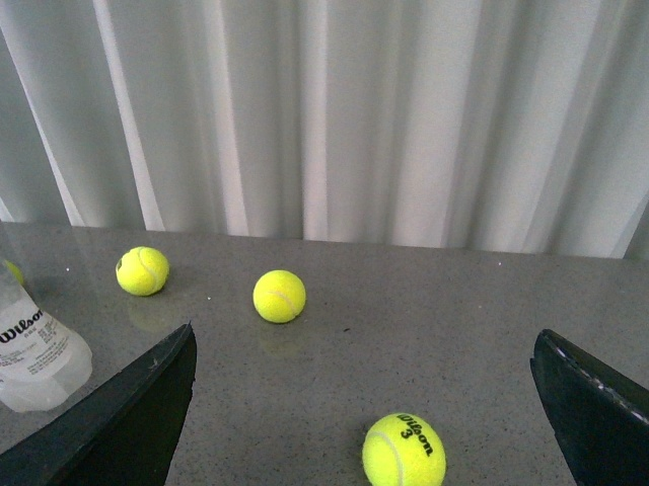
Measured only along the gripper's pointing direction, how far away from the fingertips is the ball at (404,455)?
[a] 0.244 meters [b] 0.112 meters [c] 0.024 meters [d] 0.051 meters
b
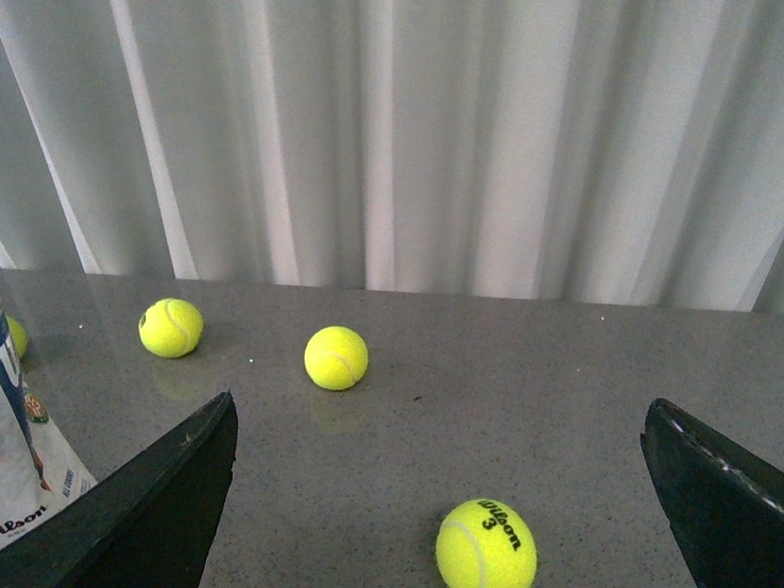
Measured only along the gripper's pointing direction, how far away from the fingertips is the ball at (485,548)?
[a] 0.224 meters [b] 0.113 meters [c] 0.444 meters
b
